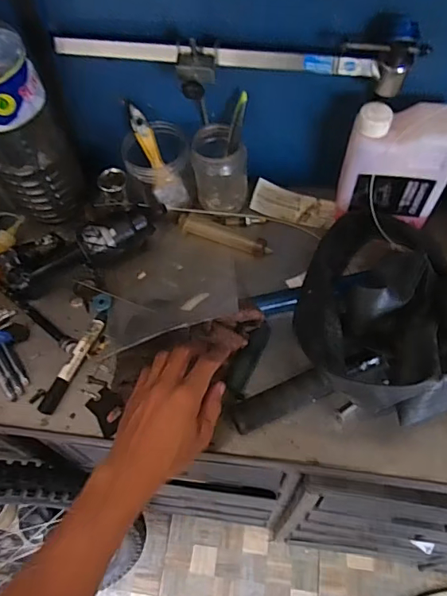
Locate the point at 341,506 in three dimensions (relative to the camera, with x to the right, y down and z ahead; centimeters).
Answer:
(19.0, 33.6, 76.1)

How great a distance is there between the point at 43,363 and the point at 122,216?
0.214m

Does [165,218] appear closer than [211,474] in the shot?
Yes

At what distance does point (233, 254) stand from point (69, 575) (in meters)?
0.429

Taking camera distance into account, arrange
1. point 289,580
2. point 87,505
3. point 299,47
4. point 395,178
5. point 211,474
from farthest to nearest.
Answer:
point 289,580 > point 211,474 > point 395,178 > point 299,47 > point 87,505

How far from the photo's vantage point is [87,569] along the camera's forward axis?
0.366 m

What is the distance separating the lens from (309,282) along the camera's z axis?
571 mm

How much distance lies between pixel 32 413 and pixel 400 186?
1.740ft

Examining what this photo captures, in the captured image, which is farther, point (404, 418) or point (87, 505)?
point (404, 418)

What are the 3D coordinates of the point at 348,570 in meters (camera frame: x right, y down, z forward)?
(0.313, 0.682, 1.181)

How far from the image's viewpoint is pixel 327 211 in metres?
0.698

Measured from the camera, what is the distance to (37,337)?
2.022 feet

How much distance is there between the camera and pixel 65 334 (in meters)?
0.611

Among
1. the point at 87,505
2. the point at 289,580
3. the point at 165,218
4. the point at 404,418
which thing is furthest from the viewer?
the point at 289,580

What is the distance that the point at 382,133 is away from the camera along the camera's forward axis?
54.6 cm

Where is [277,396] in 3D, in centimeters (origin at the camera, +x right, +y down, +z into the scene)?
(6.1, 11.2, 53.7)

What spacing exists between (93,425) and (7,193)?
13.85 inches

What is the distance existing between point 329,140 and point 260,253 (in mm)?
185

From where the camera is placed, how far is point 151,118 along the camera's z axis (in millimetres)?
640

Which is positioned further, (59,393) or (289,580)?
(289,580)

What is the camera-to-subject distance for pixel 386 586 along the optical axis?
1.161 metres

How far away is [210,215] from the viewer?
693 mm

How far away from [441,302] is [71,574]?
1.431 feet
